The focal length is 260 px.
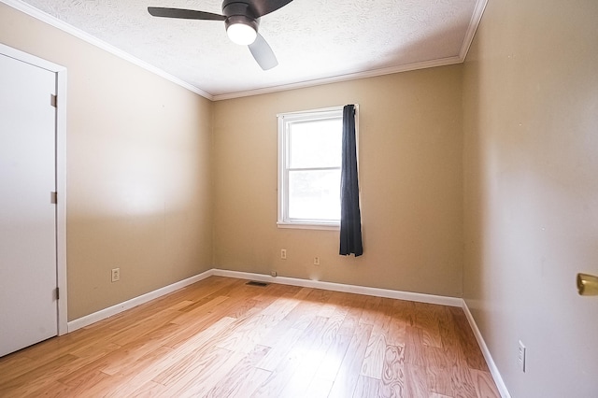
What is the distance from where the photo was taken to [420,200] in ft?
9.49

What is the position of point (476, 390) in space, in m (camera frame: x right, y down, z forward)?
(1.07, 1.15, 1.58)

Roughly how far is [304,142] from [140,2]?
6.94ft

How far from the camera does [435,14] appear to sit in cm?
209

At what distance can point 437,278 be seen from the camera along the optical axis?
2846mm

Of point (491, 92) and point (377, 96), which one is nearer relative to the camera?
point (491, 92)

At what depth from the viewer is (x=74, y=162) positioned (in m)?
2.29

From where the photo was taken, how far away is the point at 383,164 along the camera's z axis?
3045 mm

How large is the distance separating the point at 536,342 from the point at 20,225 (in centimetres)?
324

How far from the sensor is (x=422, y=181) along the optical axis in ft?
9.46

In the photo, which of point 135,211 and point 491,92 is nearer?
point 491,92

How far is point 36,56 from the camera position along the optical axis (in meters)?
2.05

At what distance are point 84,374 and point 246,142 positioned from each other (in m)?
2.88

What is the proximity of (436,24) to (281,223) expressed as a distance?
104 inches

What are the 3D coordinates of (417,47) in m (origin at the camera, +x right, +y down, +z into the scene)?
(1.15, -1.48, 2.57)

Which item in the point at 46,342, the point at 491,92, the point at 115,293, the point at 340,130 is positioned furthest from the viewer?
the point at 340,130

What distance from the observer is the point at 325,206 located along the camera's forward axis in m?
3.39

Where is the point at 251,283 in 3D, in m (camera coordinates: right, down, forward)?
(-0.64, 1.14, 3.55)

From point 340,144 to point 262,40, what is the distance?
162 cm

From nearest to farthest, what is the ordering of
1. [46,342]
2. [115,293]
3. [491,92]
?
[491,92], [46,342], [115,293]

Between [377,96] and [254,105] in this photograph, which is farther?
[254,105]

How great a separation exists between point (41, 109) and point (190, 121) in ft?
5.27

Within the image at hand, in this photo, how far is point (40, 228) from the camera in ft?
6.79
